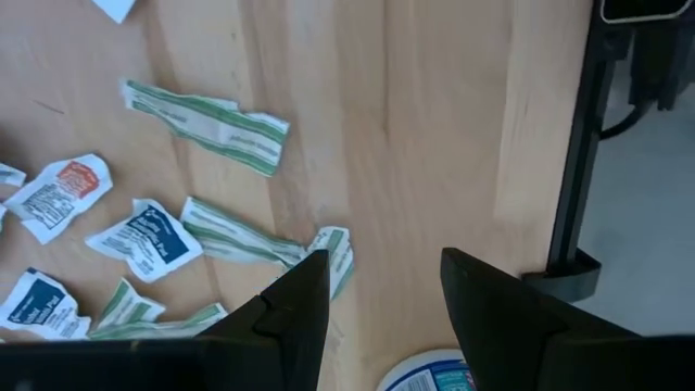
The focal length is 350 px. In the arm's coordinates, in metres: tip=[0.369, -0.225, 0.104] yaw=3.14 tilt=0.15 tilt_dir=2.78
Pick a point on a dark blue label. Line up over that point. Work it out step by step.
Dark blue label: pixel (150, 223)
Going straight down, the gripper lands at: (344, 163)
Gap right in the image: about -0.114 m
Gap up in the image: about -0.031 m
Image right, in the arm's axes = (cos(yaw), sin(yaw)) = (cos(3.14), sin(3.14)) = (-1.000, 0.002)
Image up, in the arm's axes = (-sin(yaw), cos(yaw)) = (-0.002, -1.000)
Move = gap right * image right + gap up * image up = -0.114 * (-1.000, 0.002) + (-0.031) * (-0.002, -1.000) = (0.114, 0.031) m
New position = tip + move = (0.369, -0.225) + (0.114, 0.031) = (0.483, -0.194) m
Distance to move = sqrt(0.114^2 + 0.031^2) = 0.118 m
Lined up to begin with (within 0.02 m)? 0.118 >= 0.02, so no
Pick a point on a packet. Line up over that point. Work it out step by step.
Packet: pixel (71, 185)
Going straight down, the gripper lands at: (344, 163)
Gap right in the image: about -0.150 m
Gap up in the image: about -0.006 m
Image right, in the arm's axes = (cos(yaw), sin(yaw)) = (cos(3.14), sin(3.14)) = (-1.000, 0.002)
Image up, in the arm's axes = (-sin(yaw), cos(yaw)) = (-0.002, -1.000)
Move = gap right * image right + gap up * image up = -0.150 * (-1.000, 0.002) + (-0.006) * (-0.002, -1.000) = (0.150, 0.006) m
New position = tip + move = (0.369, -0.225) + (0.150, 0.006) = (0.519, -0.219) m
Distance to move = sqrt(0.150^2 + 0.006^2) = 0.150 m
Lined up to begin with (within 0.02 m)? 0.150 >= 0.02, so no
